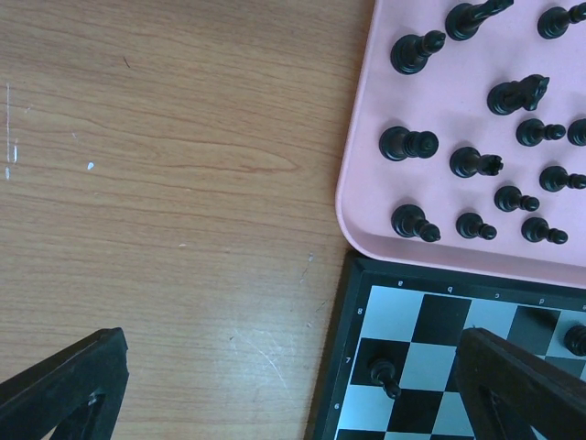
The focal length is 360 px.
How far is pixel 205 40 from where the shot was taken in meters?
0.179

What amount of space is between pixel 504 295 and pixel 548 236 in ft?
0.137

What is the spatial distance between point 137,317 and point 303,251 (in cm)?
10.3

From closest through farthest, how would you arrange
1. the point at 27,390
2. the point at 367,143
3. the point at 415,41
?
the point at 27,390 → the point at 415,41 → the point at 367,143

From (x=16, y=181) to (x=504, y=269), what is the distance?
0.274 m

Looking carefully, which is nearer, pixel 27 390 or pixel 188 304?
pixel 27 390

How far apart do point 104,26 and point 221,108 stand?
2.61 inches

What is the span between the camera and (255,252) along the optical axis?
20.6cm

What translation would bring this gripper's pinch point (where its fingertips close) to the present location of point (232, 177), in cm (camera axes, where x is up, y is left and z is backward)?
(5.9, 3.2, -10.0)

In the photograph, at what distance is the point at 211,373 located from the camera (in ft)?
0.716

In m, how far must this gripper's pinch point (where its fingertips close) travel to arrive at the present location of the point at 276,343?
0.131

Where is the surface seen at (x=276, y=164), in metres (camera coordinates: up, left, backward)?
(0.032, 0.007, -0.197)

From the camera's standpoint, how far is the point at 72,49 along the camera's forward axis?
17.2cm

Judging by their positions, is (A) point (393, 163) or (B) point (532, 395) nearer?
(B) point (532, 395)

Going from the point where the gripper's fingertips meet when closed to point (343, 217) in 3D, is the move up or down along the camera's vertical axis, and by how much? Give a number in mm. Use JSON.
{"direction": "up", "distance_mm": 37}

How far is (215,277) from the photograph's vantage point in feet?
0.676

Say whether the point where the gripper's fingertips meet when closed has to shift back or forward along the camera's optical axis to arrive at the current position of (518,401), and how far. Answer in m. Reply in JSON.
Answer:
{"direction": "back", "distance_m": 0.024}

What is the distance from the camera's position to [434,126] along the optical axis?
0.198 meters

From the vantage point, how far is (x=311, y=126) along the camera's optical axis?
195mm

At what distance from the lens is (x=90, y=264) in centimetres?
19.5

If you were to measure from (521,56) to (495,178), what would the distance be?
0.222ft

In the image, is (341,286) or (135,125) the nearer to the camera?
(135,125)

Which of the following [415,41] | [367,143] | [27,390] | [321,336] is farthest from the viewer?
[321,336]

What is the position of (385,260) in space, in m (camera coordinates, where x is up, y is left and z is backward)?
(-0.022, -0.054, -0.202)

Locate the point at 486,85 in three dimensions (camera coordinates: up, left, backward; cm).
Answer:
(7.6, -11.0, -19.8)

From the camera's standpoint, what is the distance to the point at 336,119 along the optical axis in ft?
0.642

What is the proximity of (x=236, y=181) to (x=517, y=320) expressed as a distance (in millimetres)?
190
